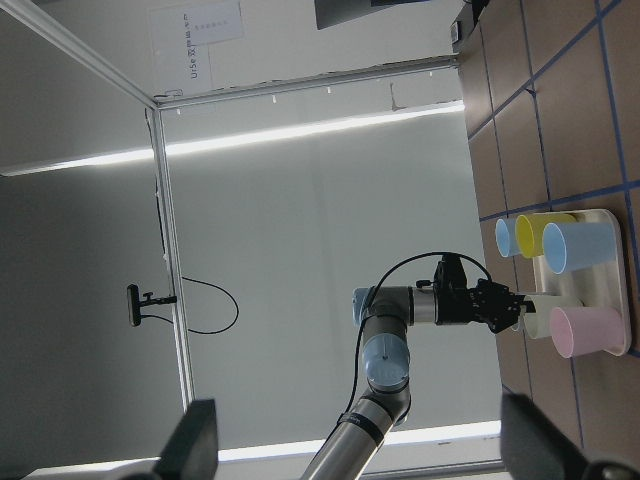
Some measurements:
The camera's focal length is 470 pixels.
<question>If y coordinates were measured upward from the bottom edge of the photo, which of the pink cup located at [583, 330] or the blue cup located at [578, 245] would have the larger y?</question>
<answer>the blue cup</answer>
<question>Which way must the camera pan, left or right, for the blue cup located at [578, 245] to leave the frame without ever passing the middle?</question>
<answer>left</answer>
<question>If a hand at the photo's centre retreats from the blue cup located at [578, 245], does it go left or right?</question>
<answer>left</answer>
